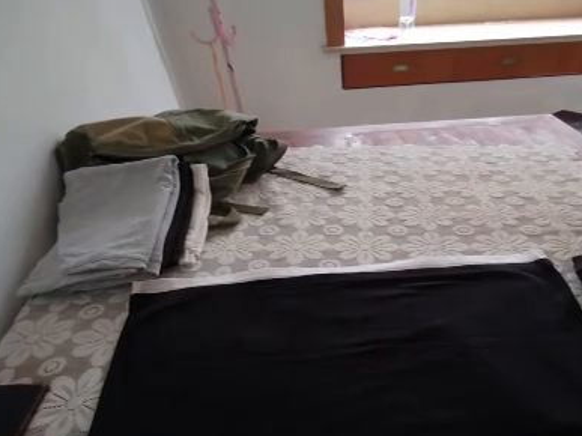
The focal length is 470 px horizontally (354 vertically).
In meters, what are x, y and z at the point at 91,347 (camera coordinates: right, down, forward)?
(-0.224, 0.199, 0.552)

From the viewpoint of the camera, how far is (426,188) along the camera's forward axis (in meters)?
0.815

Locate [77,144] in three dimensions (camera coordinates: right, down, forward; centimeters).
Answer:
(-35.6, -16.2, 87.3)

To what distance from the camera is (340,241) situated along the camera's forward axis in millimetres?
690

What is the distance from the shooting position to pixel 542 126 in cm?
105.7

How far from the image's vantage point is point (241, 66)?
189.2cm

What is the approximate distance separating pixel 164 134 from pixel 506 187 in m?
0.594

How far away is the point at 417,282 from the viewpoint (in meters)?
0.559

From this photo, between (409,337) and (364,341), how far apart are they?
0.050 m

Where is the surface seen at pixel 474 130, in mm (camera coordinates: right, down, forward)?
(432, -269, 1073)

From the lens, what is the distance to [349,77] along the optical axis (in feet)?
6.834

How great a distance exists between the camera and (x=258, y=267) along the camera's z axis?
65.8 centimetres

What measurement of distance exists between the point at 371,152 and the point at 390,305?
55.5 cm

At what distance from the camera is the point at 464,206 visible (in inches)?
29.45

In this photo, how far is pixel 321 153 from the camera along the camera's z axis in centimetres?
100.0
